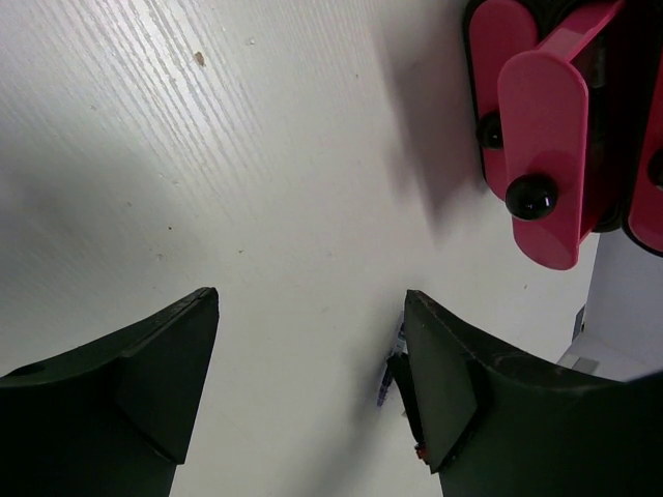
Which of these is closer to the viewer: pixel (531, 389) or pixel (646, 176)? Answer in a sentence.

Pretty sure it's pixel (531, 389).

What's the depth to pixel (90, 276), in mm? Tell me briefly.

206 mm or so.

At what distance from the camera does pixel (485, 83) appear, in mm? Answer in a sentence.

The depth is 306 mm.

